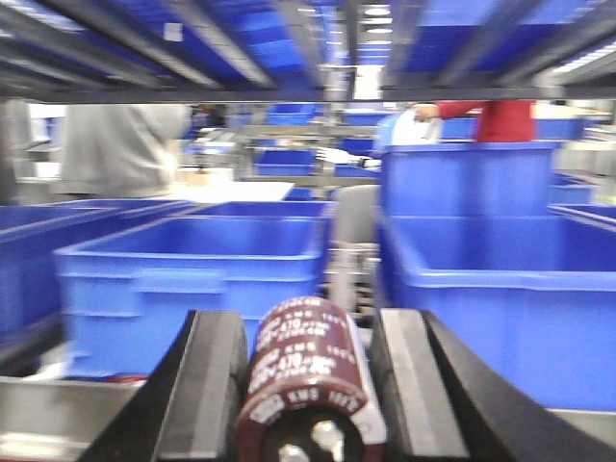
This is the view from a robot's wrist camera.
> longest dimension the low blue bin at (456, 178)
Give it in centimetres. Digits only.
32.5
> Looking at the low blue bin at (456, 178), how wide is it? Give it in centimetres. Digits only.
13.9
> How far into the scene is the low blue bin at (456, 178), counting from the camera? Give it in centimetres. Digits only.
91.2
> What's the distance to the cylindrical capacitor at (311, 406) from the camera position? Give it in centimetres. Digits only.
9.1
